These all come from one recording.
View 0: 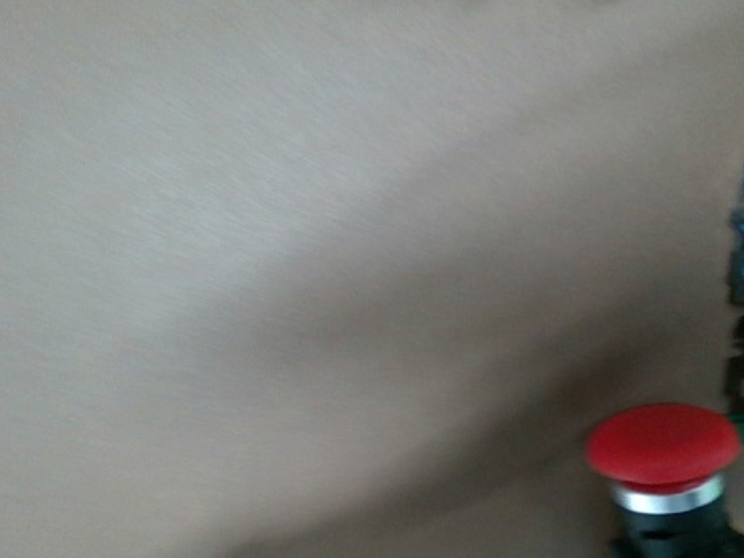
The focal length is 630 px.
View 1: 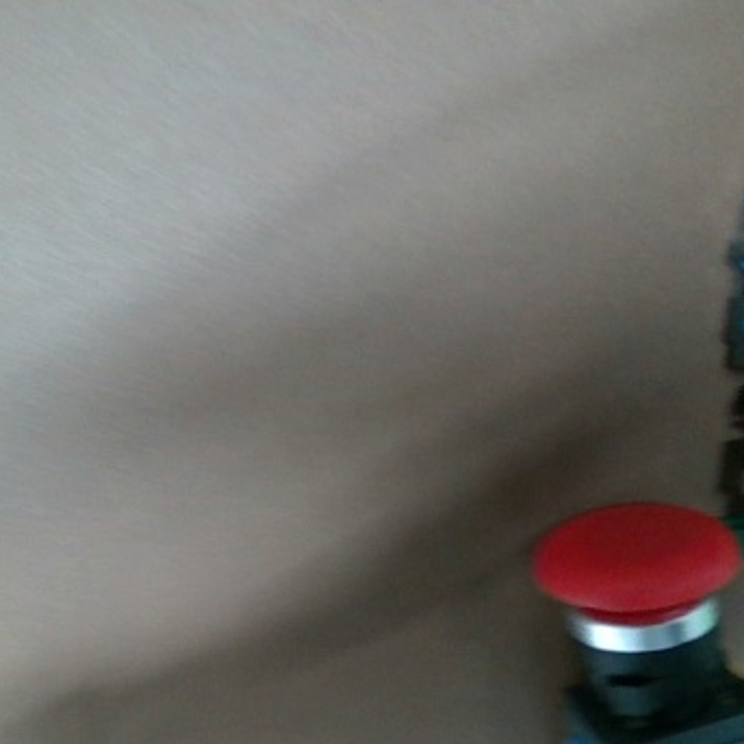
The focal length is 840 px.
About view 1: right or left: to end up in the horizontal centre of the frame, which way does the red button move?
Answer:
left
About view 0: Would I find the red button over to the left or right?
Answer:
right
